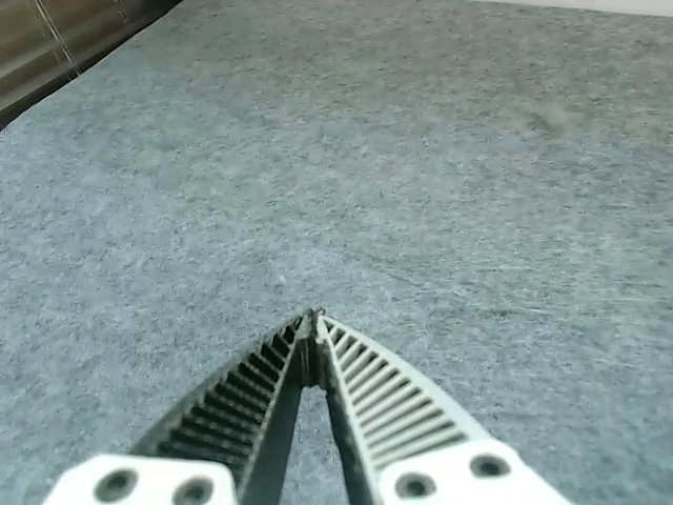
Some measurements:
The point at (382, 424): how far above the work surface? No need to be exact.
0.11 m
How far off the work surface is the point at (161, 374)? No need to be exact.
0.00 m
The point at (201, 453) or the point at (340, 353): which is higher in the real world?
the point at (201, 453)
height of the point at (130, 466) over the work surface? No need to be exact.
0.12 m
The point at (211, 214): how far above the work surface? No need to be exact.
0.00 m
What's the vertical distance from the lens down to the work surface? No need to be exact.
0.19 m
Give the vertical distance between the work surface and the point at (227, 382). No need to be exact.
0.10 m
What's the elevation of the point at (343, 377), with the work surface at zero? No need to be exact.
0.10 m
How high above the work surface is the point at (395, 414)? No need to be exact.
0.10 m
